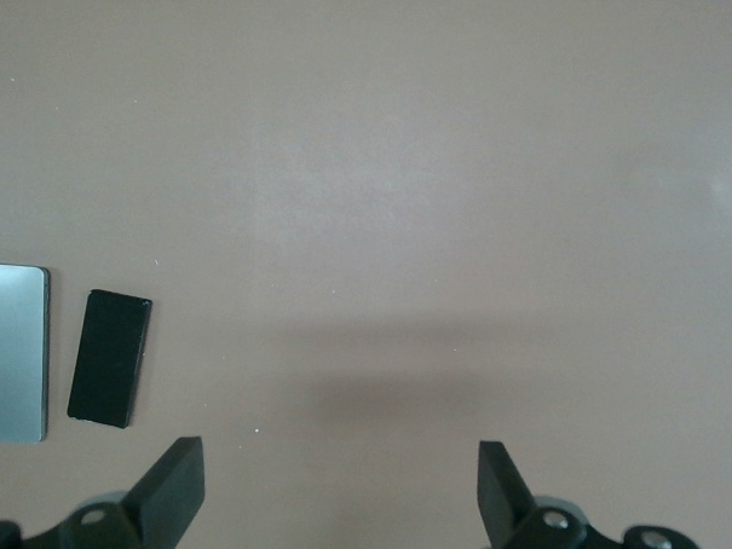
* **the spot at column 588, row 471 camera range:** 22.3 in
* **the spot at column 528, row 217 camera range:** 21.5 in
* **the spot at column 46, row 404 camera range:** 22.3 in
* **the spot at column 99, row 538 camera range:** 3.9 in
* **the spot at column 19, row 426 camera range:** 22.1 in
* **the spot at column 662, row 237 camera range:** 21.5 in
